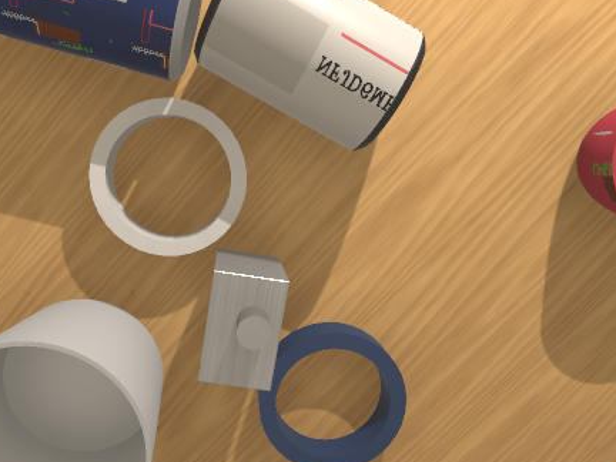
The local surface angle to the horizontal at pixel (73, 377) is 0 deg.
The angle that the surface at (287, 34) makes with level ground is 11 deg.
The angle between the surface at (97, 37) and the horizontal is 47 deg.
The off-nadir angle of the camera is 11 deg.
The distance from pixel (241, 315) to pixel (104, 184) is 5 inches.
